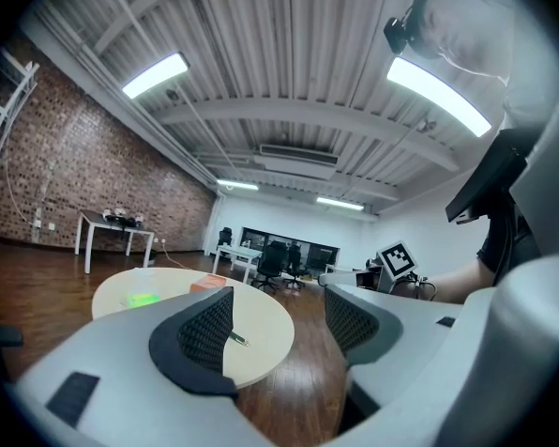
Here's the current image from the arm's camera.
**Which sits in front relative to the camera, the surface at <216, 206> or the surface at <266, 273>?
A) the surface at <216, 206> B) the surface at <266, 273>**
B

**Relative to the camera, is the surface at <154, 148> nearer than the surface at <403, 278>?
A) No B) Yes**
A

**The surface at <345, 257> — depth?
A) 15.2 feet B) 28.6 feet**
A

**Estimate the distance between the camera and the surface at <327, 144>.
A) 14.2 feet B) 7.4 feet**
B

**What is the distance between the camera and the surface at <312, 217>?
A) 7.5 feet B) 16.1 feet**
B

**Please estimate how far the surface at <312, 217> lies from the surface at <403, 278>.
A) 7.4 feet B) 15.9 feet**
B

